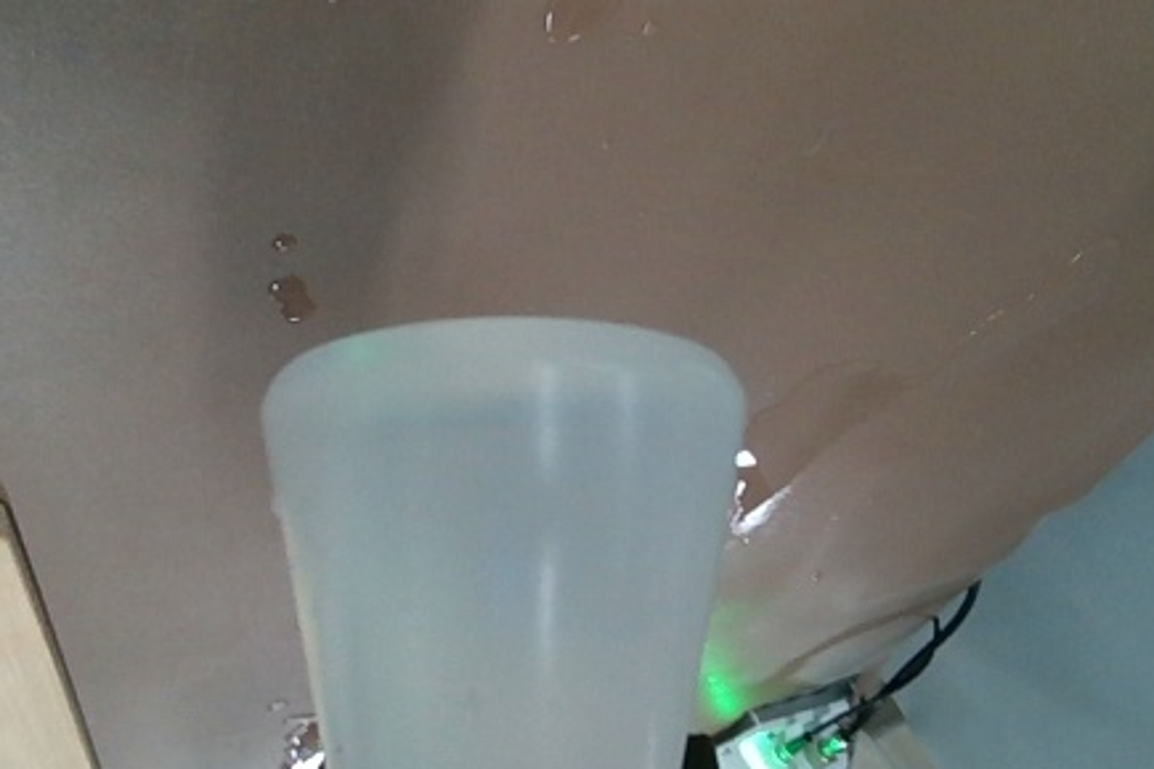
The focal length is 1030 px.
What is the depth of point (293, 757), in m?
0.667
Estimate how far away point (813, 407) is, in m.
0.561
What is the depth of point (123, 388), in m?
0.341
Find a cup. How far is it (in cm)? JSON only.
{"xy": [505, 489], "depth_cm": 12.3}
